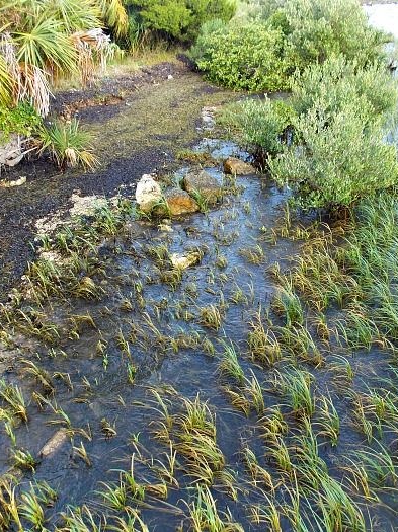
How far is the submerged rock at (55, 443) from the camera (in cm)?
455.1
